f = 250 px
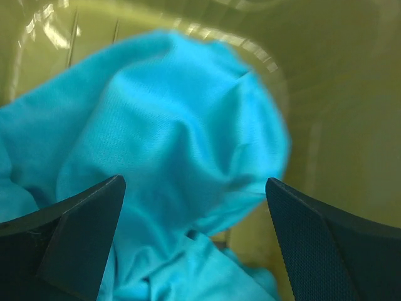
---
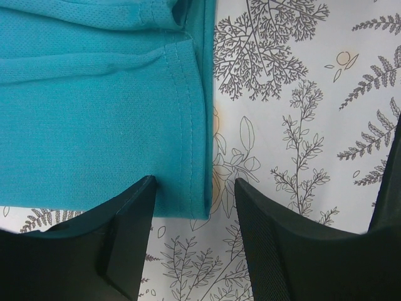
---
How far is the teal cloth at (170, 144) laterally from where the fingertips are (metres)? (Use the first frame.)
Left 0.014 m
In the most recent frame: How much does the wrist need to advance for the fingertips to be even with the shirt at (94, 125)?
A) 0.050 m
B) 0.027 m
B) 0.027 m
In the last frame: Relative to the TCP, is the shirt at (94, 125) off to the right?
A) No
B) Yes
A) No
